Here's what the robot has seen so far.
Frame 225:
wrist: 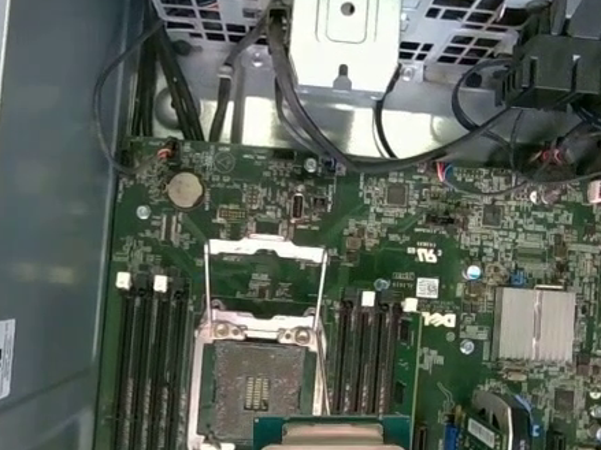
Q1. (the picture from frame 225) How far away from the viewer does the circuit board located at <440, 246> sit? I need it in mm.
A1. I'd say 321 millimeters.

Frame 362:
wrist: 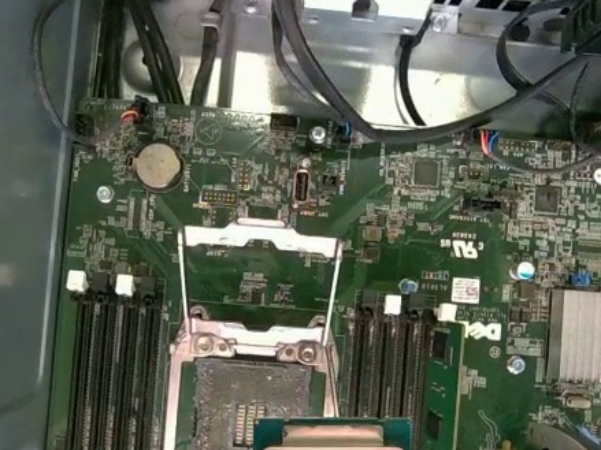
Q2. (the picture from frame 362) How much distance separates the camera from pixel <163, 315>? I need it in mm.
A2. The depth is 243 millimeters.

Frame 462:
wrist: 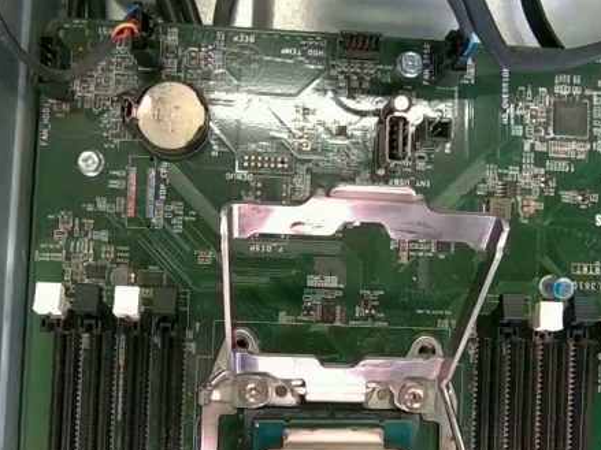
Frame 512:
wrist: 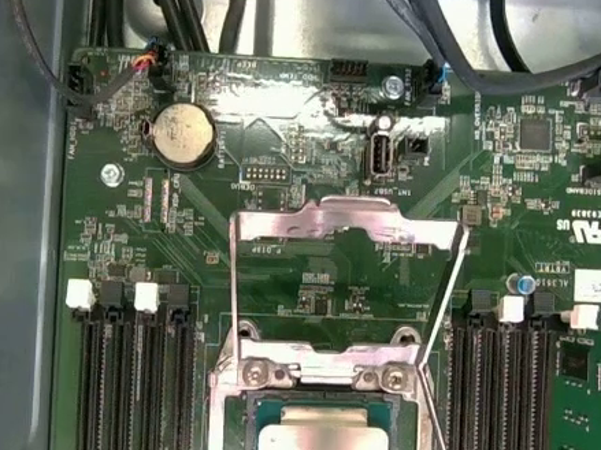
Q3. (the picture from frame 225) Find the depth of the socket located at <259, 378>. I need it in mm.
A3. Roughly 306 millimeters from the viewpoint.

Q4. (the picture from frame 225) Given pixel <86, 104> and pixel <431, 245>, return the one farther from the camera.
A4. pixel <431, 245>

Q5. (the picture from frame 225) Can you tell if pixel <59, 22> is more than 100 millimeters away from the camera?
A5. yes

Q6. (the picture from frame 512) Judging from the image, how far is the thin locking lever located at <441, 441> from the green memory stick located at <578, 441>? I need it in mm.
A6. About 42 millimeters.

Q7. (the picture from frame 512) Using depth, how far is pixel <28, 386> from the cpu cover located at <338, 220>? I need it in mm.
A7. My estimate is 111 millimeters.

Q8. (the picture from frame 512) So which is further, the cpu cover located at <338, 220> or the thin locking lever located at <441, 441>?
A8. That's the thin locking lever.

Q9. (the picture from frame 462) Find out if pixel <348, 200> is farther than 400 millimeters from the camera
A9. no

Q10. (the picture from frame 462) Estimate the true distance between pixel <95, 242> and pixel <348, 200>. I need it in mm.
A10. Approximately 75 millimeters.

